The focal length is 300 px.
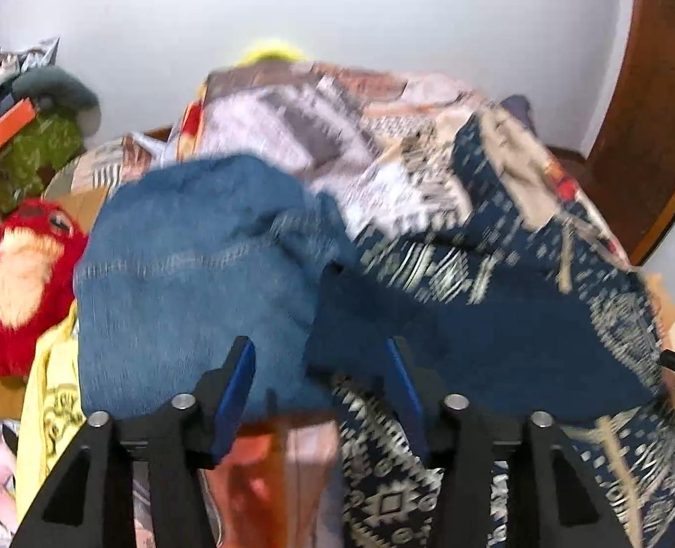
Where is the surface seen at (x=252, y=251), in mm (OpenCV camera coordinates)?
(-69, -18, 239)

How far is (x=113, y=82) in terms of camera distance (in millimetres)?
875

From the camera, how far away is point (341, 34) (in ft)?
3.156

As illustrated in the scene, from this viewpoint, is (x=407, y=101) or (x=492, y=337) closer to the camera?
(x=492, y=337)

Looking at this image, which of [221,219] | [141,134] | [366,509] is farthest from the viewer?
[141,134]

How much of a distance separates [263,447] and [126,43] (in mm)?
1493

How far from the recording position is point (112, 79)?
0.859m

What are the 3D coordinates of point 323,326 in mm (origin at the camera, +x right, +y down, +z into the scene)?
(-8, 30, 169)

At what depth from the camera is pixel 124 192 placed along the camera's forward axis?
265mm

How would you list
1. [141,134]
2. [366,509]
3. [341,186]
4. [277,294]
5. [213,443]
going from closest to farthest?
[213,443] < [366,509] < [277,294] < [341,186] < [141,134]

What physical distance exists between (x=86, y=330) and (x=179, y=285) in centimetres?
8.1

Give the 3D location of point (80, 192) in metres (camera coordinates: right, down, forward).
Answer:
(-0.593, -0.188, 0.494)

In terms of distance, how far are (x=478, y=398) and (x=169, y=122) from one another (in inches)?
59.75

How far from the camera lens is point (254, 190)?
9.79 inches

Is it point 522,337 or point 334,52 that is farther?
point 334,52

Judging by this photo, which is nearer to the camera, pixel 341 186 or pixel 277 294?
pixel 277 294

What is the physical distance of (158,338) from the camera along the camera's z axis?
0.558 feet

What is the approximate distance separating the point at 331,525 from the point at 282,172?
0.295 metres

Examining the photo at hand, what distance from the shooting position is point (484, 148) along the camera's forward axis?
0.370 metres

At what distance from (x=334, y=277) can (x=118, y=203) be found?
0.815 ft

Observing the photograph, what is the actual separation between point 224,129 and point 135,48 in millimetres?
1092

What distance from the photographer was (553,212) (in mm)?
346

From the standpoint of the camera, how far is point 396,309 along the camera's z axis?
0.191 metres
